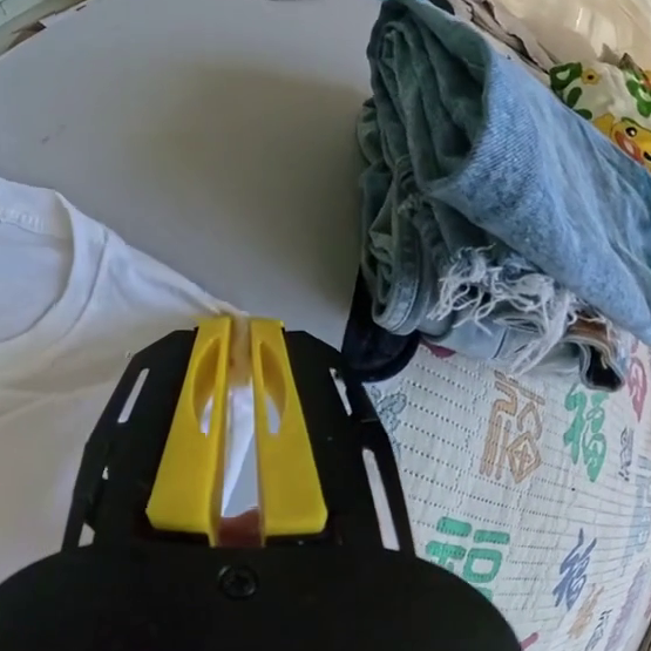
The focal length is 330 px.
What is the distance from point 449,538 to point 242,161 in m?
0.30

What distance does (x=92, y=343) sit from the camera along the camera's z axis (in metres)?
0.14

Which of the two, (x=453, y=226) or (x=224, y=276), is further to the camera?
(x=224, y=276)

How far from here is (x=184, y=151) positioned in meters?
0.21

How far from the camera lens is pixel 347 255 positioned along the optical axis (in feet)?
0.73

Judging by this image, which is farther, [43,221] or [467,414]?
[467,414]

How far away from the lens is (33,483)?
11.0 cm

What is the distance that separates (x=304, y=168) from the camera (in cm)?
23.9

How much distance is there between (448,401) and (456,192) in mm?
156

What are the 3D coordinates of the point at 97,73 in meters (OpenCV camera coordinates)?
(-0.200, -0.249, 0.207)

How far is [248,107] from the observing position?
245mm

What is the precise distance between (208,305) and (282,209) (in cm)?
8.9

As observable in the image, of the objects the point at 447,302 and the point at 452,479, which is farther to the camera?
the point at 452,479

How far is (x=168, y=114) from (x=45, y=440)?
25.6cm

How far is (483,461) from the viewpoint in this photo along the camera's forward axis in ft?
0.71

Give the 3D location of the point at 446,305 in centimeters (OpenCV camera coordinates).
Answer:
(5.0, -0.8, 13.4)

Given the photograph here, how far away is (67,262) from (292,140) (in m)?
0.20

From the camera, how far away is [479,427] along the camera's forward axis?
0.731 feet

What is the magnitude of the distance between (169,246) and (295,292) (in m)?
0.08

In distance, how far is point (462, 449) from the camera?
0.695 ft

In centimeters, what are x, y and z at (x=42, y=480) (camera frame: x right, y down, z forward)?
(-13.8, 8.1, 11.3)
